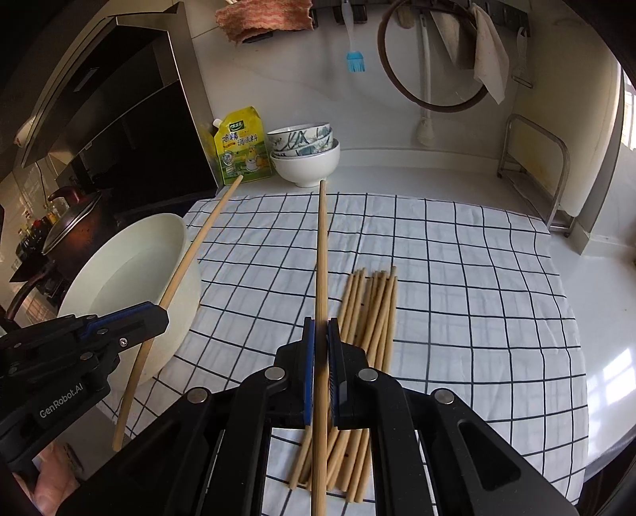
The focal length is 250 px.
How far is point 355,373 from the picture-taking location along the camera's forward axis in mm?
82

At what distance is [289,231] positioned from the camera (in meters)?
0.362

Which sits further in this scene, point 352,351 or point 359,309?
point 359,309

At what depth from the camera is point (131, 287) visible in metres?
0.301

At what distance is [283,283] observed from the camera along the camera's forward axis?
29.3 cm

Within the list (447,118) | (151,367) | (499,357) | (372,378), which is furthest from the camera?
(447,118)

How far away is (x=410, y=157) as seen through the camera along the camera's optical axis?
18.03 inches

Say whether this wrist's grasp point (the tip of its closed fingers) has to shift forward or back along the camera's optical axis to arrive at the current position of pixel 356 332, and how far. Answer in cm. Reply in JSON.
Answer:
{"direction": "forward", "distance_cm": 10.3}

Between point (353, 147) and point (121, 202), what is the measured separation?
718 mm

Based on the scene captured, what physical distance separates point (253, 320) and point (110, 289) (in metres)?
0.292

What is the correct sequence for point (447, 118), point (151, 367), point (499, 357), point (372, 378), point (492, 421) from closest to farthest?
point (372, 378), point (492, 421), point (499, 357), point (151, 367), point (447, 118)

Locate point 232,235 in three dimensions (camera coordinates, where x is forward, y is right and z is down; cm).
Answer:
(38.0, -14.2, -5.8)

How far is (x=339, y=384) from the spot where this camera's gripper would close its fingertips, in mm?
55

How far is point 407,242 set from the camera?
1.022 feet

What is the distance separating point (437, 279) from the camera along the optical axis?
264 mm

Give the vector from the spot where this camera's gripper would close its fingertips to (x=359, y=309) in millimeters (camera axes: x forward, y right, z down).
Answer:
(121, 40, 3)

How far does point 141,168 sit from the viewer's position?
18.78 inches

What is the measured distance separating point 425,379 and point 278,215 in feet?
1.048

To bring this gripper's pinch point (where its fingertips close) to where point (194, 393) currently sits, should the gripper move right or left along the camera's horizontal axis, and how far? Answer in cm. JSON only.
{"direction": "left", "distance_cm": 4.1}

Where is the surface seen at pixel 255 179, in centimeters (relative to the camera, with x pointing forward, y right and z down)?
(52.2, -14.6, -21.0)

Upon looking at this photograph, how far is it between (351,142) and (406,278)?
34.7 cm

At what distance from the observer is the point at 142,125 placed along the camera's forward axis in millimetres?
385

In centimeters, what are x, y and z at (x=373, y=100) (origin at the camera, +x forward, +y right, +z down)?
(39.1, 10.8, -34.0)

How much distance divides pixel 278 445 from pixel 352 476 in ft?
0.223

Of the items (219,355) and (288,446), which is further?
(219,355)

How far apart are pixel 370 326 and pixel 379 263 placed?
0.095m
